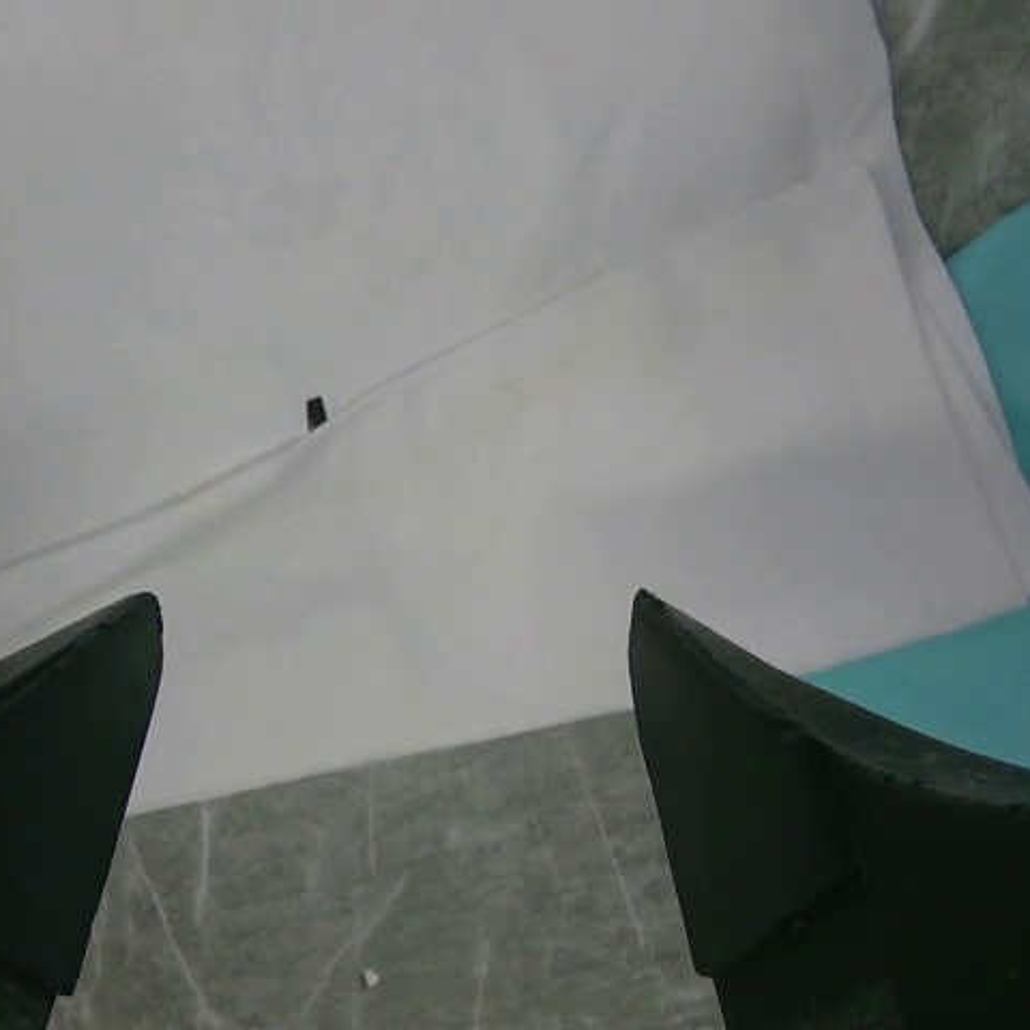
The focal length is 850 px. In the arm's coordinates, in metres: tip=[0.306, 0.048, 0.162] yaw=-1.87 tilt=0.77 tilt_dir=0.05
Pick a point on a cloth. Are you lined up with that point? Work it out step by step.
Cloth: pixel (996, 687)
Spot straight below the gripper: (549, 496)
Gap right in the picture ≈ 0.132 m
Gap up in the picture ≈ -0.045 m
Picture right, in the arm's axes = (cos(yaw), sin(yaw)) = (cos(-1.87), sin(-1.87)) = (-0.295, -0.956)
Picture up, in the arm's axes = (-sin(yaw), cos(yaw)) = (0.956, -0.295)
Move = gap right * picture right + gap up * picture up = 0.132 * (-0.295, -0.956) + (-0.045) * (0.956, -0.295) = (-0.082, -0.113) m
Target = tip + move = (0.306, 0.048) + (-0.082, -0.113) = (0.224, -0.065) m
Distance to move = sqrt((-0.082)^2 + (-0.113)^2) = 0.140 m
Lined up (within 0.02 m)? 0.140 >= 0.02, so no
